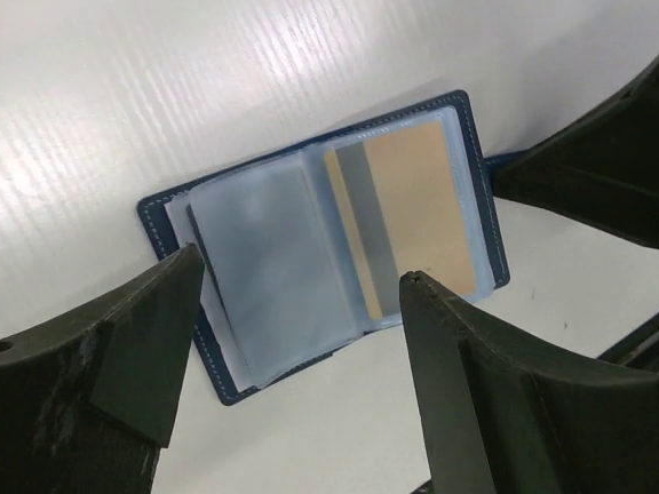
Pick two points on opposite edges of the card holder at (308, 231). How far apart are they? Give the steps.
Real size ≈ 9.8 cm
Opposite edges: (299, 145), (369, 332)
Size in pixels = √((369 - 299)² + (332 - 145)²) = 200 px
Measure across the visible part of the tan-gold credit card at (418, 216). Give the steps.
Real size ≈ 5.7 cm
Opposite edges: (347, 235), (460, 205)
Size in pixels = √((460 - 347)² + (235 - 205)²) = 117 px
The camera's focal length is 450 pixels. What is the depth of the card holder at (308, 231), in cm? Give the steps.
Depth = focal length × real size / size in pixels = 450 × 9.8 / 200 = 22.1 cm
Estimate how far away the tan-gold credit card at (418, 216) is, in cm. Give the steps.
Depth = focal length × real size / size in pixels = 450 × 5.7 / 117 = 21.9 cm
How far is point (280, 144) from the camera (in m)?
0.203
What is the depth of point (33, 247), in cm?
17.6
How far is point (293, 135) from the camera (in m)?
0.204
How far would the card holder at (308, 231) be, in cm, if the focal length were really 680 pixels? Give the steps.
Depth = focal length × real size / size in pixels = 680 × 9.8 / 200 = 33.3 cm
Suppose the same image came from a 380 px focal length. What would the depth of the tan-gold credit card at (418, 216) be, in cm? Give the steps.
Depth = focal length × real size / size in pixels = 380 × 5.7 / 117 = 18.5 cm
